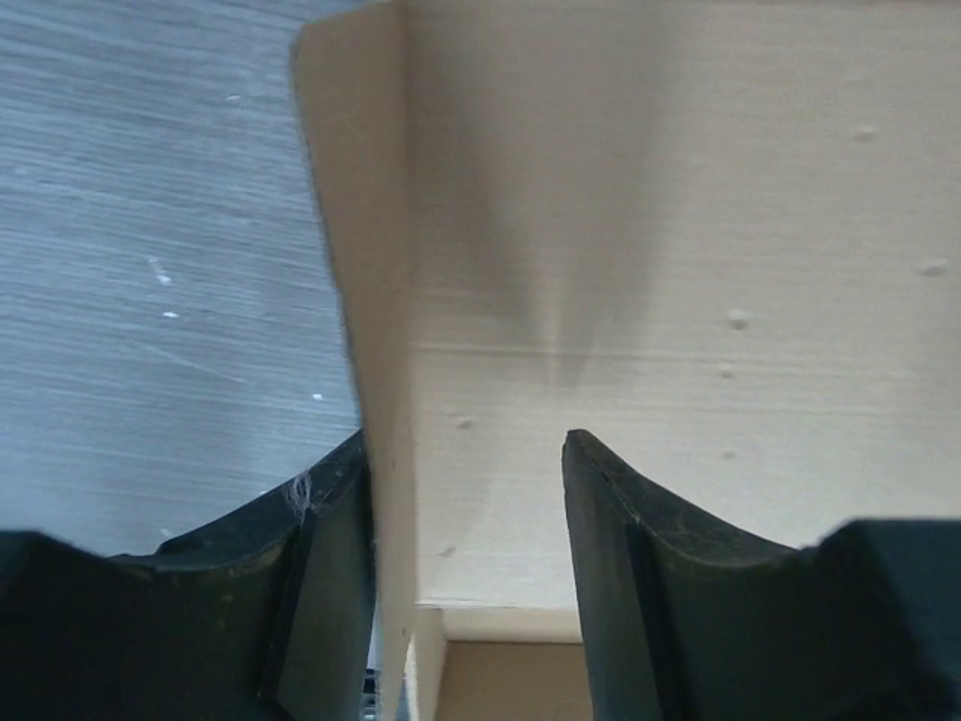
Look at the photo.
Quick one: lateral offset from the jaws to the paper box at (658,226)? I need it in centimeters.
My estimate is 4.9 centimeters to the right.

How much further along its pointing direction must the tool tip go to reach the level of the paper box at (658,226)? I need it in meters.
0.046 meters ahead.

